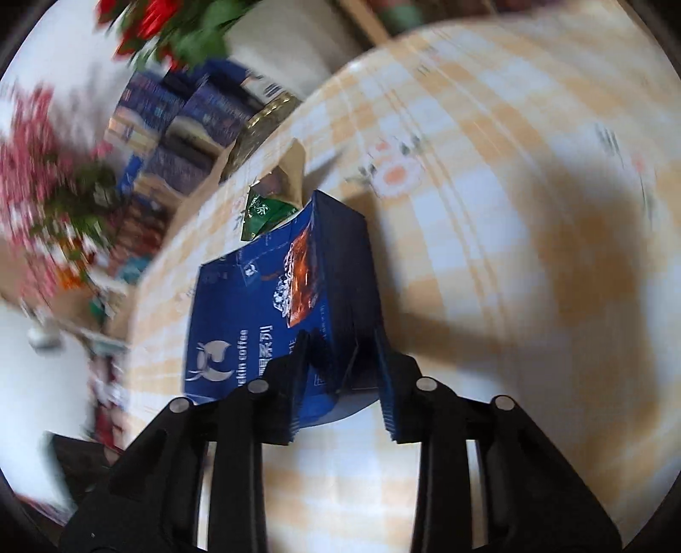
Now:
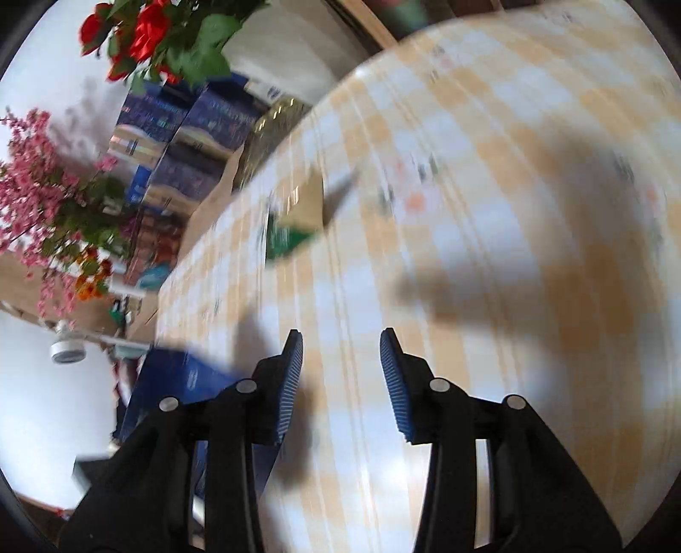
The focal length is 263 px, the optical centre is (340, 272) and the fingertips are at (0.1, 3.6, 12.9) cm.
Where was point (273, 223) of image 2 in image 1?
[252, 202]
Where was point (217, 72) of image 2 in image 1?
[218, 52]
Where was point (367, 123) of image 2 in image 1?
[355, 110]
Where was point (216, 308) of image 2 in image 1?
[189, 294]
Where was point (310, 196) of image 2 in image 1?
[289, 170]
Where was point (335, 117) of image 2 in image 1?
[325, 106]
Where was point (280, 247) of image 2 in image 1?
[256, 226]
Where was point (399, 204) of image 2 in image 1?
[379, 178]
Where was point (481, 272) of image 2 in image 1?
[464, 237]
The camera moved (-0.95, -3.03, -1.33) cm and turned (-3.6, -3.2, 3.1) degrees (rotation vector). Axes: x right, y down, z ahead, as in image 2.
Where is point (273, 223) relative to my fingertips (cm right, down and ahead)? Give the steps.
Match in image 1: (252, 202)
Lens distortion: too large to triangulate
Depth: about 23.9 cm
Right of the camera: about -6.4 cm
Down from the camera: about -4.7 cm
Offset = (right, down, depth) - fingertips = (-6.4, -4.7, 23.9) - (0.1, 3.6, 12.9) = (-6.5, -8.3, 11.0) cm
Would closing now pinch that exact spot? no
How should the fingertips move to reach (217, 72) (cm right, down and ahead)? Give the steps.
Match in image 1: (218, 52)
Lens distortion: too large to triangulate
Depth: about 17.4 cm
Right of the camera: about -11.8 cm
Down from the camera: about -19.2 cm
Offset = (right, down, depth) - fingertips = (-11.8, -19.2, 17.4) - (0.1, 3.6, 12.9) = (-11.9, -22.8, 4.5) cm
Would closing now pinch that exact spot? no
